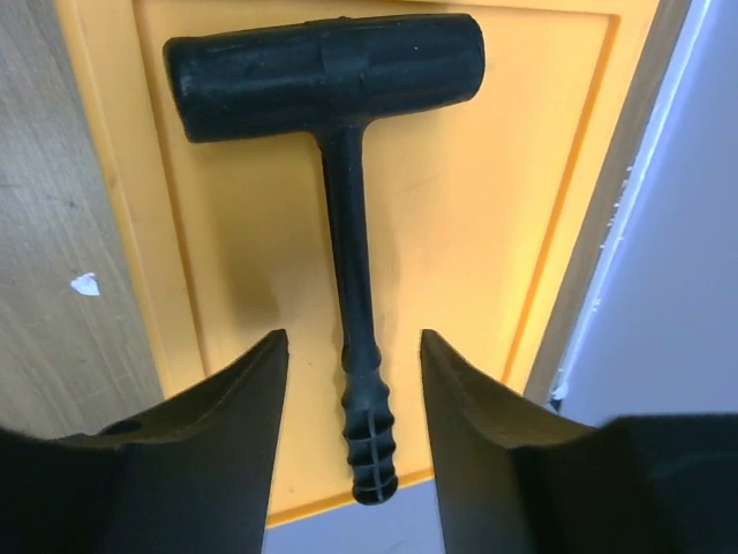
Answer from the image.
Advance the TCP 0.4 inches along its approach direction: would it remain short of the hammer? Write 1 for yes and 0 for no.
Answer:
1
